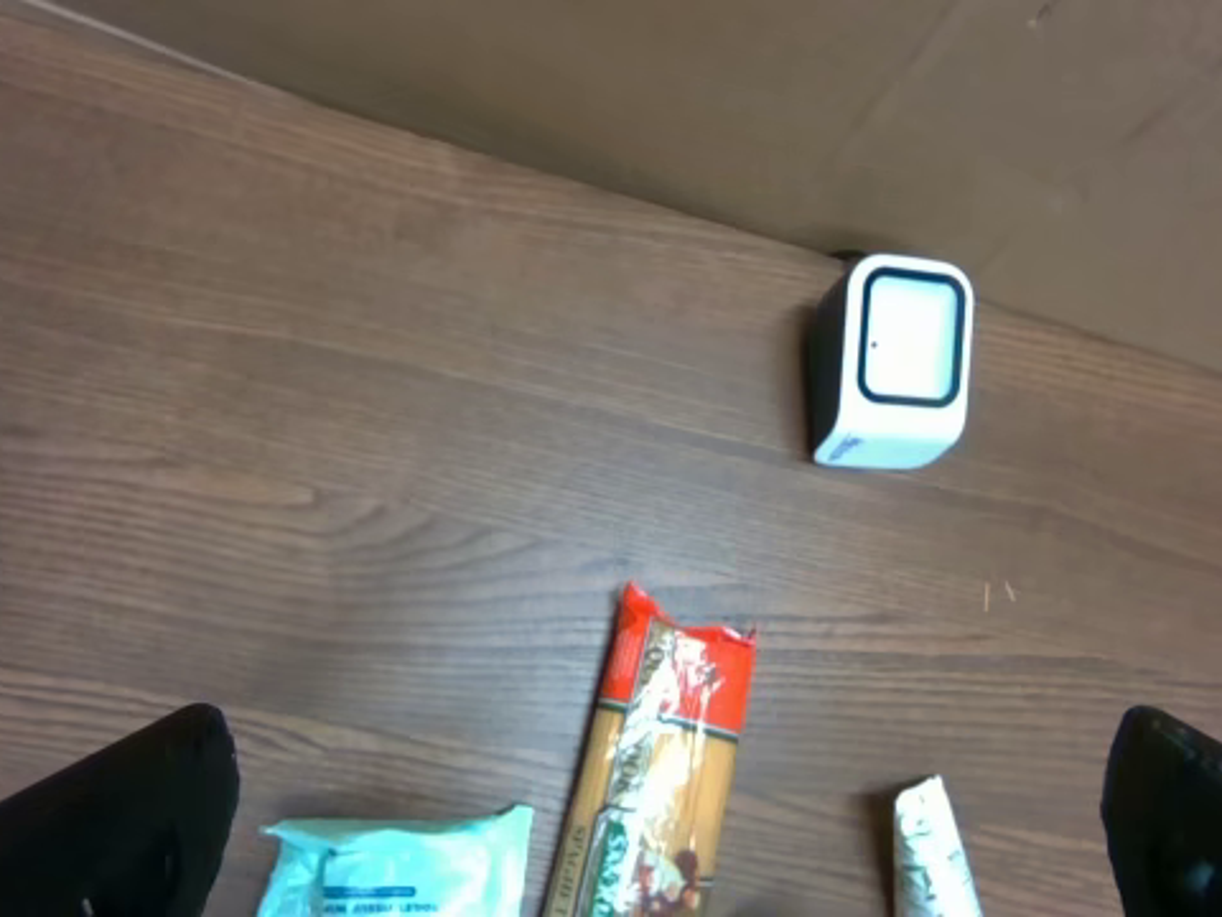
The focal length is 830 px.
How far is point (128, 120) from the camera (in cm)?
51.4
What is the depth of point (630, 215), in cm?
58.5
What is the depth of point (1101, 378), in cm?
65.1
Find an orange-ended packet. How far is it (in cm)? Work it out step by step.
Position in the image: (635, 867)
Endpoints: (587, 749), (730, 785)
Size in pixels = √((730 - 587)² + (785 - 749)²) = 147 px
Actual size ≈ 8.2 cm
Distance from the camera = focal length × actual size / size in pixels = 830 × 8.2 / 147 = 46.3 cm
